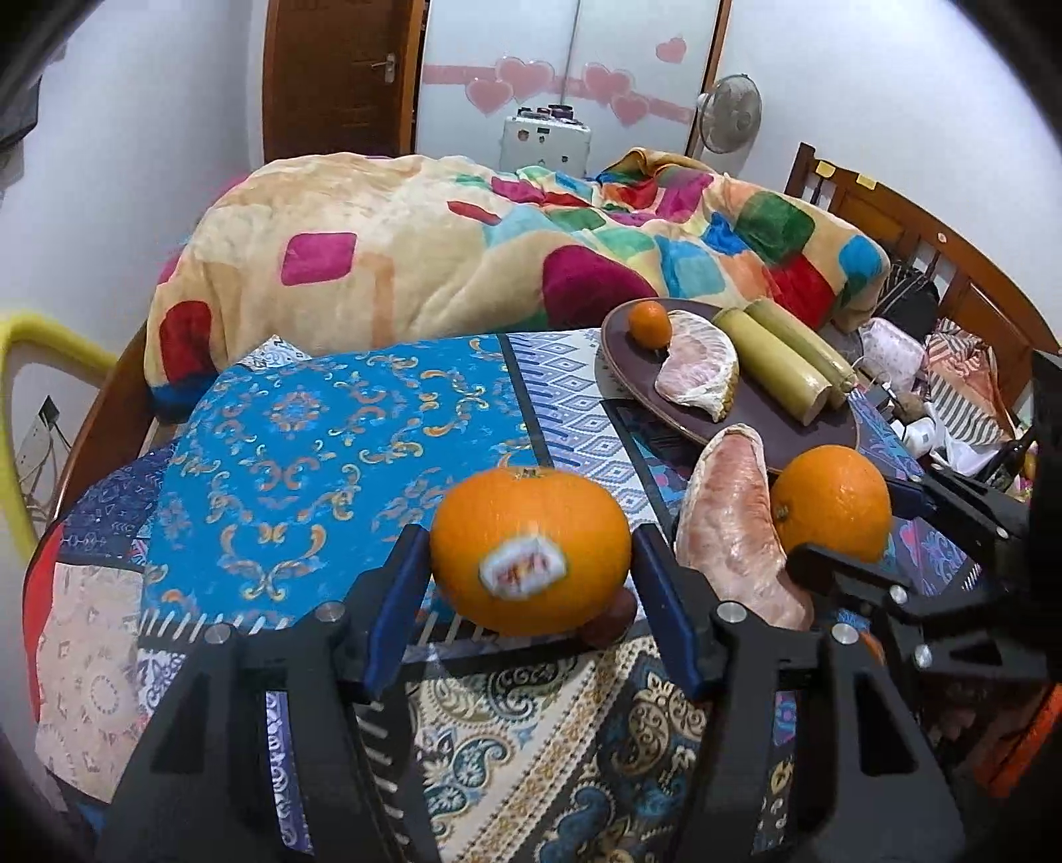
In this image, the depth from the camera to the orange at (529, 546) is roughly 3.9 in.
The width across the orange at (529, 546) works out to 2.2 in.
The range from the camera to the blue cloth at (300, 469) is 7.0 in.
